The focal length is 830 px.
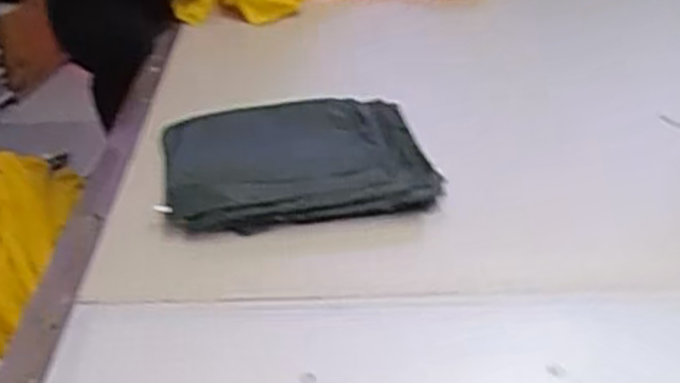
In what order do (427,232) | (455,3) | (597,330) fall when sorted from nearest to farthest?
(597,330) → (427,232) → (455,3)

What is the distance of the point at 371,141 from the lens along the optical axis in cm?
108.4

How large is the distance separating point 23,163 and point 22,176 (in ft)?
0.134

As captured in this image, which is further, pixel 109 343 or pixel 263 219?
pixel 263 219

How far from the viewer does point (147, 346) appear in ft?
2.607

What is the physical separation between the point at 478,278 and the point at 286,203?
232 mm

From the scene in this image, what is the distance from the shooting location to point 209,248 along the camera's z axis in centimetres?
94.7

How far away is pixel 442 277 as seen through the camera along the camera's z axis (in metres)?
0.891

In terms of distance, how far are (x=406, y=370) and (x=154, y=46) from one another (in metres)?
1.024

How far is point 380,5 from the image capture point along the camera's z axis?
1.759m

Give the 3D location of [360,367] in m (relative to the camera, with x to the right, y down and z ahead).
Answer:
(0.018, 0.157, 0.744)

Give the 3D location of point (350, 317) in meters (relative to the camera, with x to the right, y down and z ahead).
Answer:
(0.009, 0.121, 0.806)

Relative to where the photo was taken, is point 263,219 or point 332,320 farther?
point 263,219

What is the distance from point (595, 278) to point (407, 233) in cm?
20.3

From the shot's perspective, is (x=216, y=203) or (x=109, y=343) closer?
(x=109, y=343)

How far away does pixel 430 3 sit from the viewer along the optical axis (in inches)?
68.06

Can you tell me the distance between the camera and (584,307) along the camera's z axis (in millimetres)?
790

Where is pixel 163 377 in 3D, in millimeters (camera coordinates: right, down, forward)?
(-163, 172, 762)

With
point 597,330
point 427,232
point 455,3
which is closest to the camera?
point 597,330

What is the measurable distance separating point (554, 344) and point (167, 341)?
35.8 cm

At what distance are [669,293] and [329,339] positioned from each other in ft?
1.050

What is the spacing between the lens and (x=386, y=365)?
744 mm

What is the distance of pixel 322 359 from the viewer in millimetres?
753
